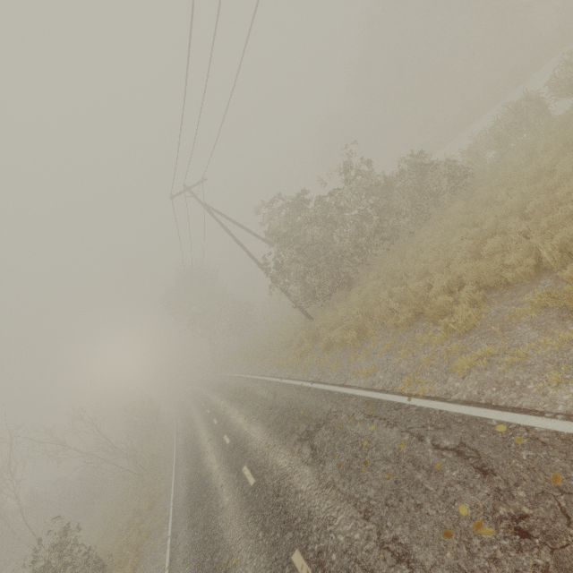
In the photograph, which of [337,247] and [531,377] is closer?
[531,377]

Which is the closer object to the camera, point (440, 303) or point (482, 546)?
point (482, 546)

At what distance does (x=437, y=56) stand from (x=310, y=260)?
3219cm

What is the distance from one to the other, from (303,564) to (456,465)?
3273 mm

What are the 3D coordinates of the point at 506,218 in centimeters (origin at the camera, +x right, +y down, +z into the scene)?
(720, -221, 938)

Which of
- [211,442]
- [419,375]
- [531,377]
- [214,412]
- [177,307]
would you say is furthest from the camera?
[177,307]

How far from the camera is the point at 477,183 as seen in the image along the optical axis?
13.3m

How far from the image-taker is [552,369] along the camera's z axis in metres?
4.54

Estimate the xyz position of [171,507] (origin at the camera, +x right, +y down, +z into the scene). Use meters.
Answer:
(-5.30, 10.16, 13.19)

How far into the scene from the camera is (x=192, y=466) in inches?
593

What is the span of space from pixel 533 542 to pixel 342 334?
28.2 ft

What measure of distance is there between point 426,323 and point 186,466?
600 inches

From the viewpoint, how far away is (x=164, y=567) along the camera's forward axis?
9656 mm

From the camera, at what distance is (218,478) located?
36.1ft

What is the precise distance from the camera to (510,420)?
14.1 ft

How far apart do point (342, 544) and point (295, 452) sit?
338 cm

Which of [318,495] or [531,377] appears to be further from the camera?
[318,495]

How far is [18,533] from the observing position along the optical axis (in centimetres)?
2550

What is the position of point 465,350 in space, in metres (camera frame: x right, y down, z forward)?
(3.91, 1.40, 6.27)

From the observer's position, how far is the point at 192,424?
23719mm

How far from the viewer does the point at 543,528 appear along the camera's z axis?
3.11 metres

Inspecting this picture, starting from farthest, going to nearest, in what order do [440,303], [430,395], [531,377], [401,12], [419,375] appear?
1. [401,12]
2. [440,303]
3. [419,375]
4. [430,395]
5. [531,377]
